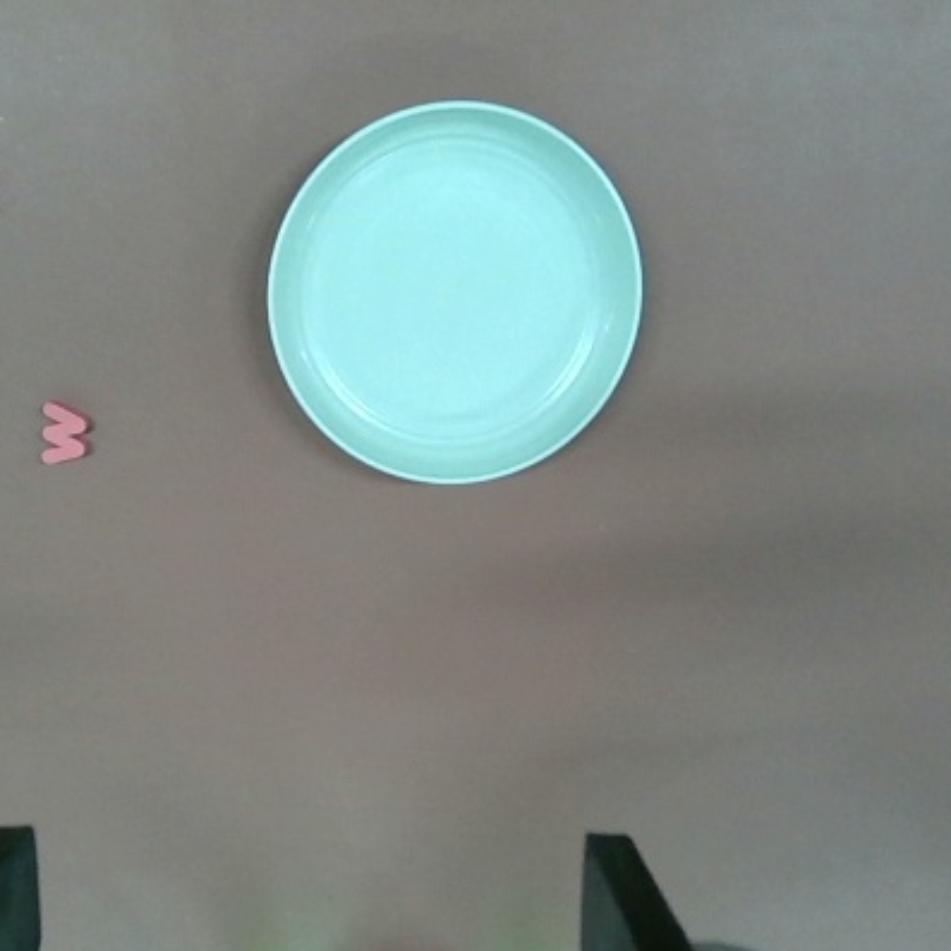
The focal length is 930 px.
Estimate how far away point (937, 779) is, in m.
0.619
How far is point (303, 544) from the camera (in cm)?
55.6
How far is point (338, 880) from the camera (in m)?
0.635
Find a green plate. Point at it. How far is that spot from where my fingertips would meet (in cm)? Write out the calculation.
Where the fingertips would meet: at (318, 853), depth ≈ 16.4 cm
Green plate: at (453, 293), depth ≈ 50.5 cm
Ahead = object depth - fingertip depth = 50.5 - 16.4 = 34.1 cm
Right of the fingertips ≈ 5.1 cm
Down from the fingertips ≈ -18.1 cm
Straight-line distance = √(ahead² + right² + down²) = √(34.1² + 5.1² + (-18.1)²) = 38.9 cm
